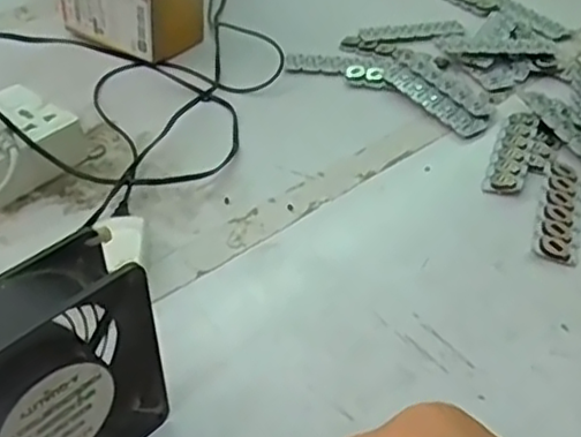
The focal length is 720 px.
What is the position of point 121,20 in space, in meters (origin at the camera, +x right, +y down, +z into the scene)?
(-0.162, -0.190, 0.684)

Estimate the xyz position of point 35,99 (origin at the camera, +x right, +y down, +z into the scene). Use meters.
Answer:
(-0.203, -0.094, 0.565)

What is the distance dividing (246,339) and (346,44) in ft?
1.292

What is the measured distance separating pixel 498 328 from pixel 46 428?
0.270 m

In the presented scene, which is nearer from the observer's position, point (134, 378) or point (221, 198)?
point (134, 378)

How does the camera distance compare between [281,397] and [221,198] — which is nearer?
[281,397]

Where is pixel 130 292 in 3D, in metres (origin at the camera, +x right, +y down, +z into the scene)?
(-0.072, 0.033, 0.323)

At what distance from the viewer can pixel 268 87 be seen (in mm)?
661

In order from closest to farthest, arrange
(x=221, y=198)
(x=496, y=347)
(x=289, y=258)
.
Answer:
(x=496, y=347) → (x=289, y=258) → (x=221, y=198)

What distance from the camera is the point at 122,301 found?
0.322m

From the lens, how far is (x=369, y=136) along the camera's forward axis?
603 millimetres

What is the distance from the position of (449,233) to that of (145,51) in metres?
0.347

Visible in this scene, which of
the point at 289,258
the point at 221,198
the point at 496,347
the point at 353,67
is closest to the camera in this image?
the point at 496,347

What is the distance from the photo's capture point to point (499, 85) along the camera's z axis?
2.182 ft

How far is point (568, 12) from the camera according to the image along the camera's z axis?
86.5 centimetres

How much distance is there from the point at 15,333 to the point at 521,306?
0.308 metres

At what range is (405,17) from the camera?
791 mm

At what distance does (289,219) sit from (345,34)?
0.979ft

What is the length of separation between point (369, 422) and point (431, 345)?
0.223ft

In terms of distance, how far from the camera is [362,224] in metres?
0.522

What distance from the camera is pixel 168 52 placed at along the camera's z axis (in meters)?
0.700

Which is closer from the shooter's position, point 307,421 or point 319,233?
point 307,421

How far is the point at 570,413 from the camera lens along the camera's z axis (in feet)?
1.311
